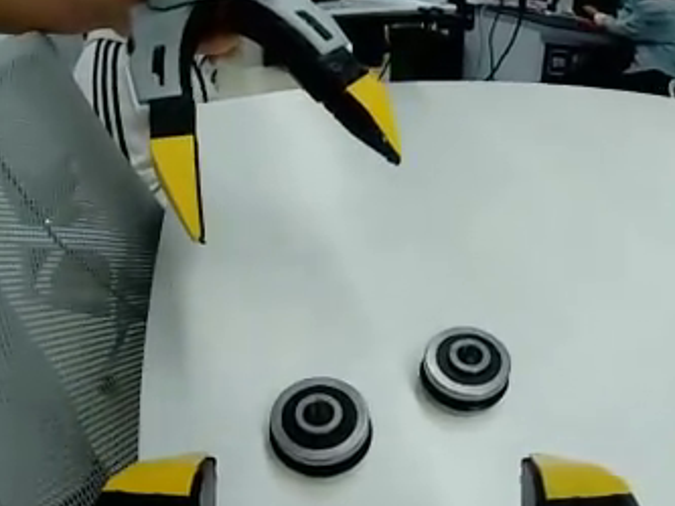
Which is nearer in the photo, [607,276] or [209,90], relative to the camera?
[607,276]

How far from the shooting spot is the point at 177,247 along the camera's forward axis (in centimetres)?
29.1

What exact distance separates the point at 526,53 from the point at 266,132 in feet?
6.062

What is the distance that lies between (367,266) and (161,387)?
0.473ft

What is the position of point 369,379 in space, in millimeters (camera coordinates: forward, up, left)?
(201, -61, -15)

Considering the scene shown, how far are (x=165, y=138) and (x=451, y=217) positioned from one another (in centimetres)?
21.2

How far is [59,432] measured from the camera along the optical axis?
0.541ft

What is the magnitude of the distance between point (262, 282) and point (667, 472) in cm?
25.2

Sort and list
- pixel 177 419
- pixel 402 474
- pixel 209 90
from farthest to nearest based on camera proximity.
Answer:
pixel 209 90 → pixel 177 419 → pixel 402 474

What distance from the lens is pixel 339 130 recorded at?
1.497ft

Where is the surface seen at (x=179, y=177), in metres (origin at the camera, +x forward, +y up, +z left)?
(0.181, 0.034, 0.071)

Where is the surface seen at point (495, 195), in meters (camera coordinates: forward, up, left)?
(0.339, 0.049, -0.132)

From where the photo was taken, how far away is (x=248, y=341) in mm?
222

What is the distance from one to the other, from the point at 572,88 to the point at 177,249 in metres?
0.712

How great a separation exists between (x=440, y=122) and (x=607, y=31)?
191.3 centimetres

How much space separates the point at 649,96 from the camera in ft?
2.268

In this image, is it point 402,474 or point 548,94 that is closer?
point 402,474

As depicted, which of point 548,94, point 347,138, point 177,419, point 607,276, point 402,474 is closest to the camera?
point 402,474

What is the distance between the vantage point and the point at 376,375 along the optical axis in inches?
7.96

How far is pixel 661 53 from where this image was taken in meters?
1.384

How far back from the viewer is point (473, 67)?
2126mm

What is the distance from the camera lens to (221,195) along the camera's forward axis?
34.7 cm
